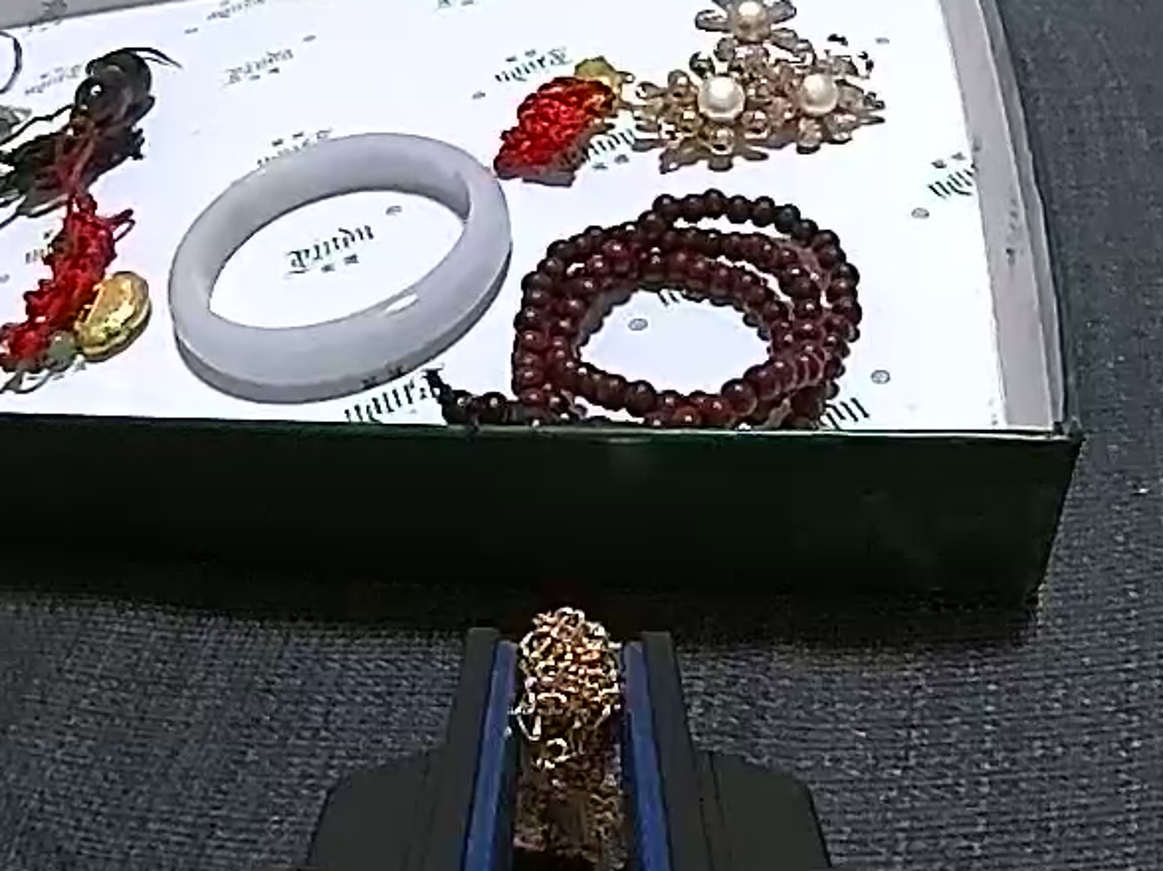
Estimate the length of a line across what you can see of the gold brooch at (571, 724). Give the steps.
True span ~ 3.0 cm
Edge pixels: (569, 863), (574, 610)
Apparent span = sqrt((574 - 569)**2 + (863 - 610)**2) = 253 px
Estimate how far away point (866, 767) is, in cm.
15.1
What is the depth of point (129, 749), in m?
0.168
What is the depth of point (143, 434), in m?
0.164
